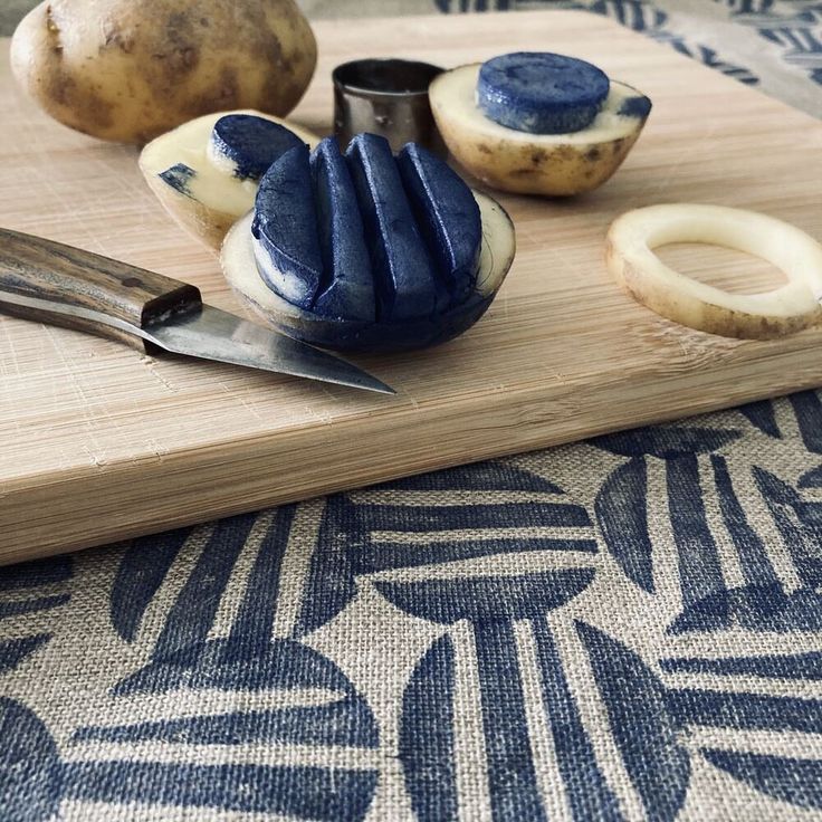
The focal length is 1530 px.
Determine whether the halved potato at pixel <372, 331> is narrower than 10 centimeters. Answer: Yes
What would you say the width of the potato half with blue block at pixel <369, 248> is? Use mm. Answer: The true width of the potato half with blue block at pixel <369, 248> is 61 millimeters.
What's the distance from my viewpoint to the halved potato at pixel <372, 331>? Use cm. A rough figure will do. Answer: Relative to the camera, the halved potato at pixel <372, 331> sits at a depth of 32 centimeters.
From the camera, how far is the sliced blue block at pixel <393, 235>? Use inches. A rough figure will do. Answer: The sliced blue block at pixel <393, 235> has a depth from the camera of 13 inches.
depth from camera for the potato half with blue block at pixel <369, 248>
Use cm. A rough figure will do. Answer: The potato half with blue block at pixel <369, 248> appears at a camera distance of 32 centimeters.
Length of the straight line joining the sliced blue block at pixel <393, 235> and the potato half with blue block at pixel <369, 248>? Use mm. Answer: Taking depth into account, the sliced blue block at pixel <393, 235> and the potato half with blue block at pixel <369, 248> are 6 millimeters apart.
